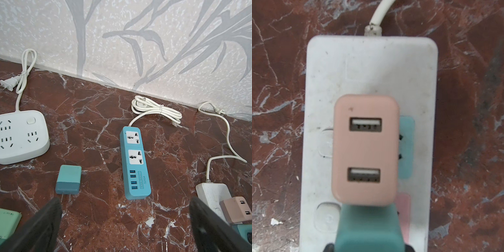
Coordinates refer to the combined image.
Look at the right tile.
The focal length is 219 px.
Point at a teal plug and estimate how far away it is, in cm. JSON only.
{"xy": [368, 246], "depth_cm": 7.8}
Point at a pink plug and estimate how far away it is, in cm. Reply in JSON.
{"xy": [366, 149], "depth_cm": 8.4}
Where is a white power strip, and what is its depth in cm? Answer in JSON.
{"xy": [366, 68], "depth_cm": 12.9}
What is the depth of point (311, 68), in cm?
13.2
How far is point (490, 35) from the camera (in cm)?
15.2
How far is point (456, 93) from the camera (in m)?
0.155
